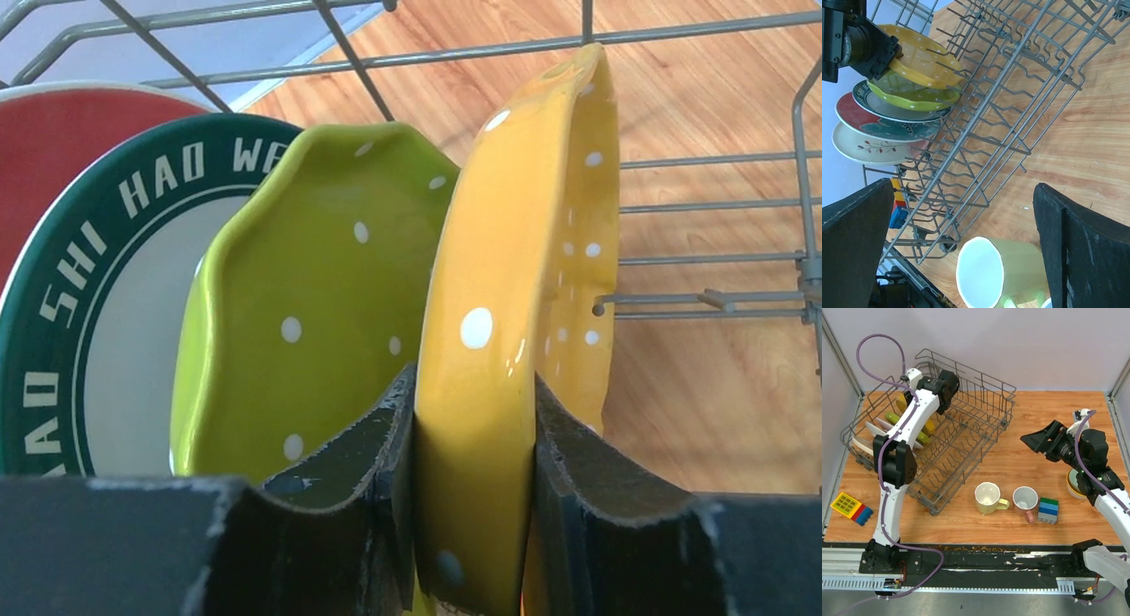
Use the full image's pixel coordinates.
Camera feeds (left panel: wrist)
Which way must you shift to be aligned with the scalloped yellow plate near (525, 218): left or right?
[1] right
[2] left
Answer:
1
